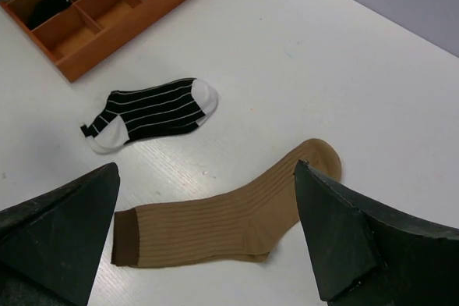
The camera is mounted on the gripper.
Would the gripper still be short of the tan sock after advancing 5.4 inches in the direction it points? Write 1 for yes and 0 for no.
0

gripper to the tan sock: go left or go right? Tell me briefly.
The tan sock? right.

